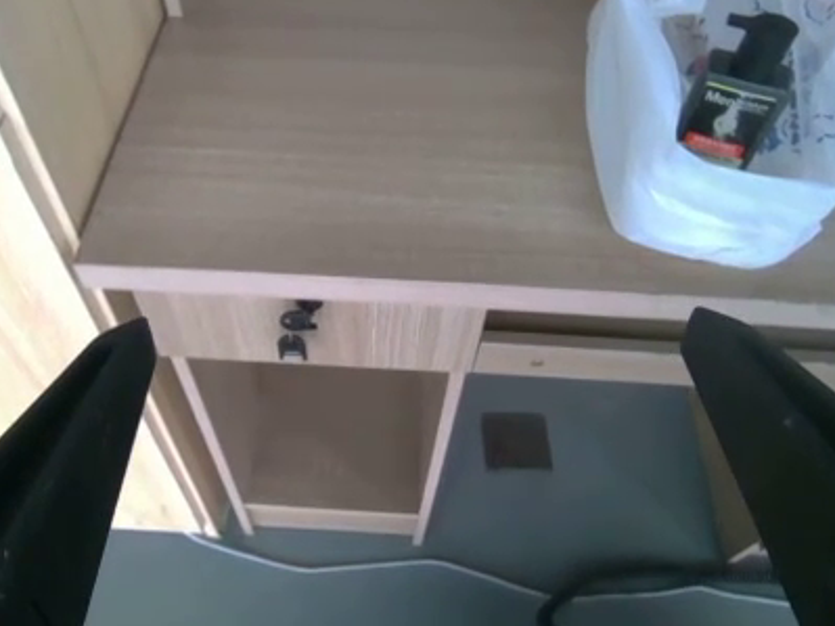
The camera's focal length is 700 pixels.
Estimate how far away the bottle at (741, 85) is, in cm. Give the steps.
Actual size ≈ 6.0 cm
Edges: (708, 69), (783, 107)
Apparent size = √((783 − 708)² + (107 − 69)²) = 84 px
Depth = focal length × actual size ÷ apparent size = 700 × 6.0 ÷ 84 = 50.0 cm
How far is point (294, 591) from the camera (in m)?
1.11
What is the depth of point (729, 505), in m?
1.13
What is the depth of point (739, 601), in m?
1.11
